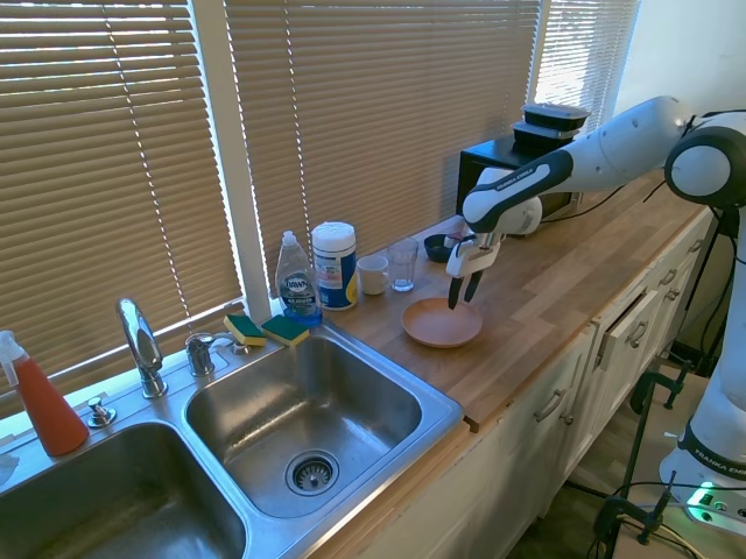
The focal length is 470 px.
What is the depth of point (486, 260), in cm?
116.7
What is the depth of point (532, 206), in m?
0.974
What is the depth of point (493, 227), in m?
0.951
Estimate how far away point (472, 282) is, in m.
1.202
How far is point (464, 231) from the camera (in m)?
1.104
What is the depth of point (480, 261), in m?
1.141
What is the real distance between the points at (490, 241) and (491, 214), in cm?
17.0
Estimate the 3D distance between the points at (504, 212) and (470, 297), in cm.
34.5
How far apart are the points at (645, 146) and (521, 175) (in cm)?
20.4
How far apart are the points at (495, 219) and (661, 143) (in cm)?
30.6
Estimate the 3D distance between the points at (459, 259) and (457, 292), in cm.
10.5
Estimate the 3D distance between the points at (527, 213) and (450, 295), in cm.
27.8
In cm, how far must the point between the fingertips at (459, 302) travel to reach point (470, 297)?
4.1
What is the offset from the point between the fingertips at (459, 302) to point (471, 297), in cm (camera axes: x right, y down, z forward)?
3.4, -1.1, 2.1
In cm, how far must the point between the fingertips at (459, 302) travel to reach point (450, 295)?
6.1
